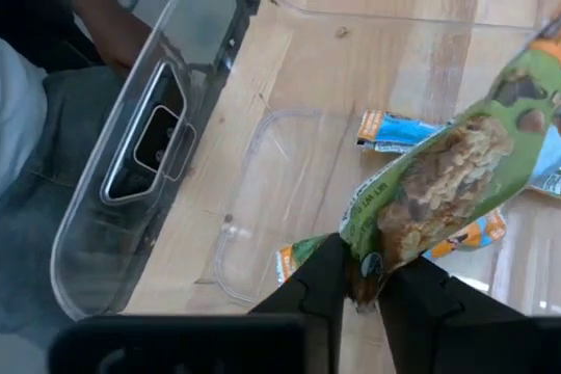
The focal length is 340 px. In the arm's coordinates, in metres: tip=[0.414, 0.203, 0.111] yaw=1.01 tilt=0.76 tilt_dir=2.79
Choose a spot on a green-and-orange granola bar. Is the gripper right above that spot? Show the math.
Green-and-orange granola bar: at (481, 156)
Going straight down, the gripper lands at: (359, 245)
Gap right in the image ≈ 0.033 m
Gap up in the image ≈ 0.012 m
Image right, in the arm's axes = (cos(yaw), sin(yaw)) = (cos(1.01), sin(1.01)) = (0.532, 0.847)
Image up, in the arm's axes = (-sin(yaw), cos(yaw)) = (-0.847, 0.532)
Move = gap right × image right + gap up × image up = 0.033 × (0.532, 0.847) + 0.012 × (-0.847, 0.532) = (0.007, 0.034) m
Goal = tip + move = (0.414, 0.203) + (0.007, 0.034) = (0.421, 0.237) m
Length of the move = √(0.007² + 0.034²) = 0.035 m
Lined up (within 0.02 m)? 0.035 ≥ 0.02, so no
